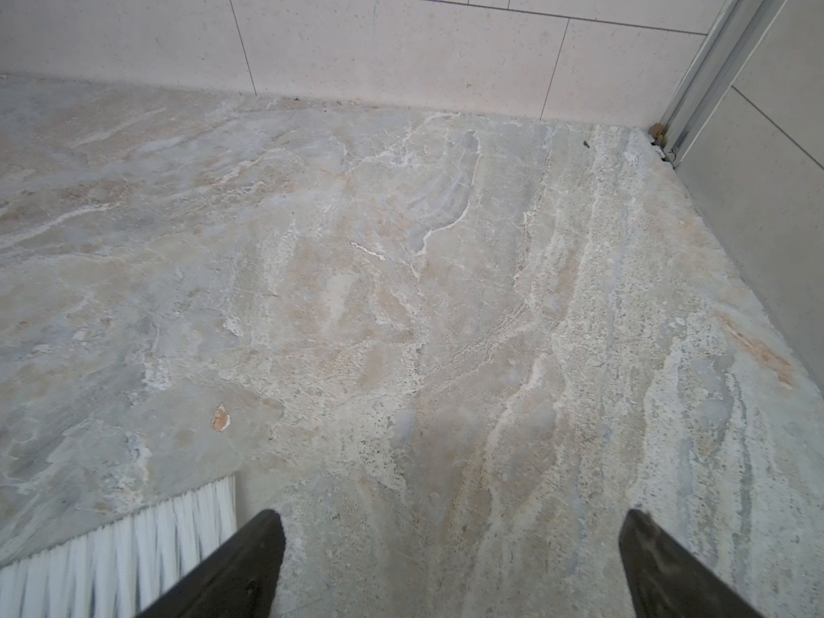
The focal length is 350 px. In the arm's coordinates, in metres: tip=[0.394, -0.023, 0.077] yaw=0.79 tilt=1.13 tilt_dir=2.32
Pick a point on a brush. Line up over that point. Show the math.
Brush: pixel (101, 576)
Going straight down, the gripper lands at: (424, 564)
Error right in the image ~ -0.123 m
Error up in the image ~ -0.004 m
Image right, in the arm's axes = (cos(yaw), sin(yaw)) = (cos(0.79), sin(0.79)) = (0.704, 0.710)
Image up, in the arm's axes = (-sin(yaw), cos(yaw)) = (-0.710, 0.704)
Move = error right * image right + error up * image up = -0.123 * (0.704, 0.710) + (-0.004) * (-0.710, 0.704) = (-0.084, -0.090) m
Goal = tip + move = (0.394, -0.023) + (-0.084, -0.090) = (0.310, -0.113) m
Distance to move = sqrt((-0.084)**2 + (-0.090)**2) = 0.123 m
Lined up already (within 0.02 m)? 0.123 >= 0.02, so no
